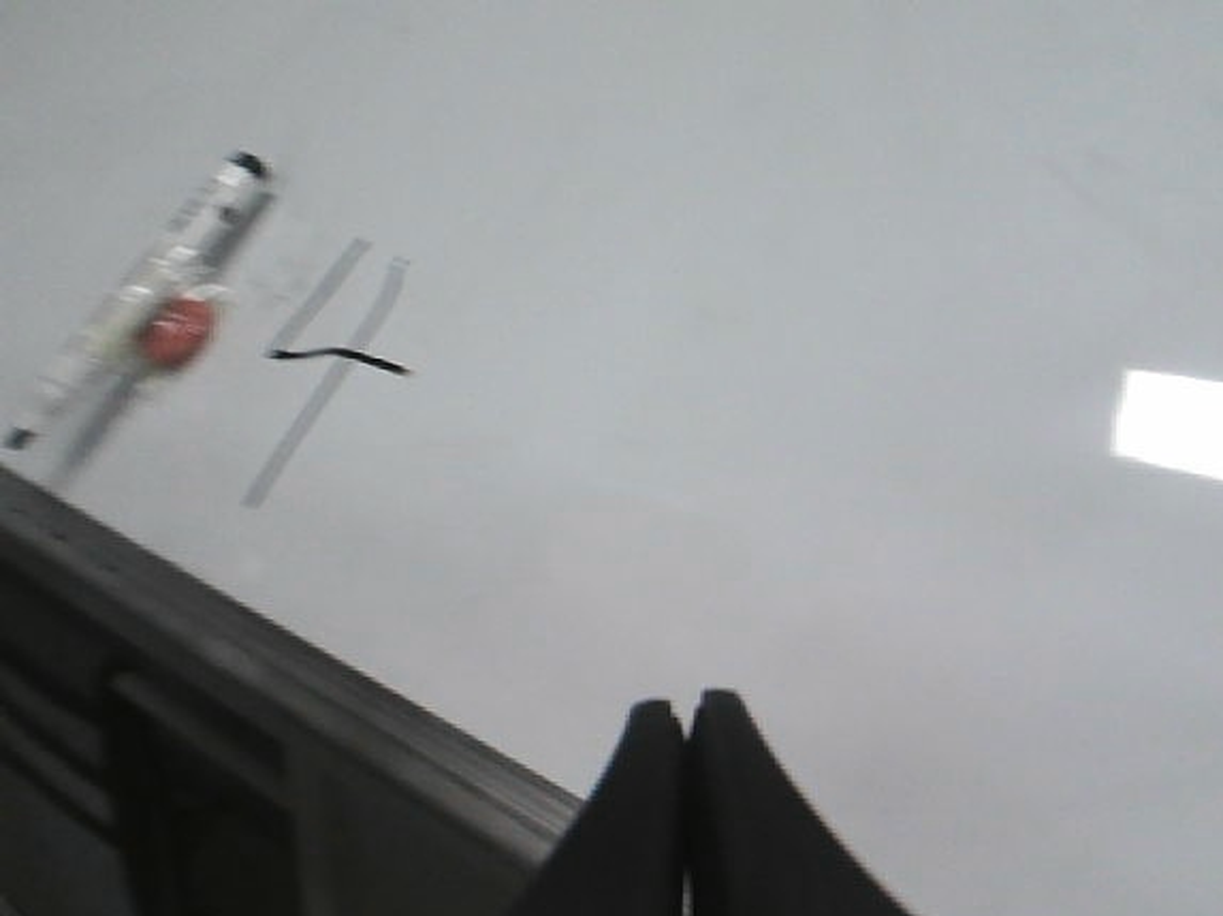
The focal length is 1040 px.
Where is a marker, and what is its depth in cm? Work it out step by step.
Location: (216, 214)
Opposite edges: (22, 447), (262, 163)
Span in the image = √((262 − 22)² + (447 − 163)²) = 372 px
Physical span ≈ 12.9 cm
Depth = focal length × physical span / span in the image = 1040 × 12.9 / 372 = 36.1 cm
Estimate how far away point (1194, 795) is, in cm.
20.3
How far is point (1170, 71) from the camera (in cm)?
27.1
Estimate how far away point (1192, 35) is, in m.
0.273
